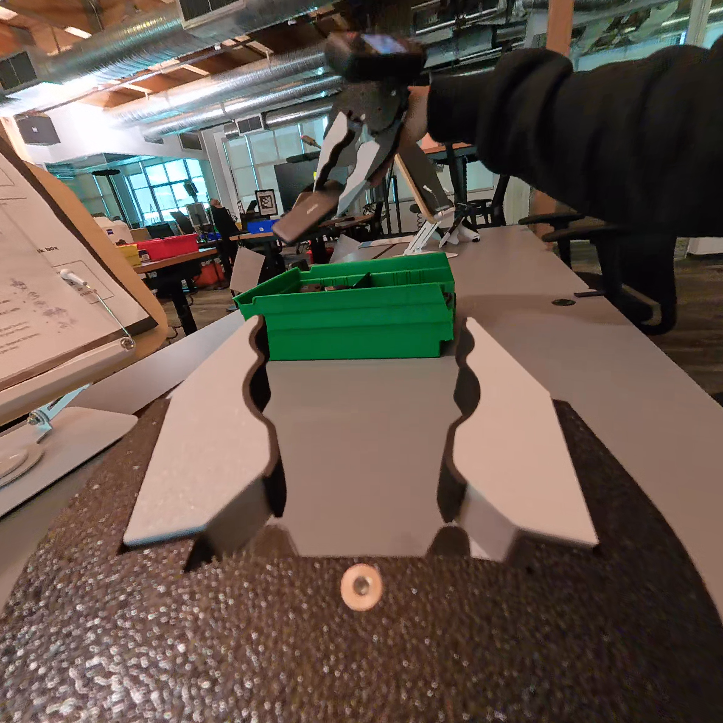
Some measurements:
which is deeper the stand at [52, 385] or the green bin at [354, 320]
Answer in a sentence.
Comparing how far the stand at [52, 385] and the green bin at [354, 320] are from the camera, the farther is the green bin.
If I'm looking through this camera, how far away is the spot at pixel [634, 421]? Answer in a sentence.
The spot at pixel [634, 421] is at a depth of 28.6cm.
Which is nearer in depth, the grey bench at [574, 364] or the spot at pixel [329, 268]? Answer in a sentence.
The nearer to the camera, of the grey bench at [574, 364] and the spot at pixel [329, 268], is the grey bench at [574, 364].
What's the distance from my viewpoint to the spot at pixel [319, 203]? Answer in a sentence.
The distance from the camera to the spot at pixel [319, 203] is 45.4cm.
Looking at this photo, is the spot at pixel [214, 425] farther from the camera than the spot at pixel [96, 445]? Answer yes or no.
No.
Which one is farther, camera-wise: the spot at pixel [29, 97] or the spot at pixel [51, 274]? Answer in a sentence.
Of the spot at pixel [29, 97] and the spot at pixel [51, 274], the camera is farther from the spot at pixel [29, 97].
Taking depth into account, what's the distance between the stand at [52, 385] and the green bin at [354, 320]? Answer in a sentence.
The distance separating the stand at [52, 385] and the green bin at [354, 320] is roughly 30.0cm.
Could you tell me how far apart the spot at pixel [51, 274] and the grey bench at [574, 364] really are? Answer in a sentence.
The spot at pixel [51, 274] and the grey bench at [574, 364] sit about 54.3cm from each other.
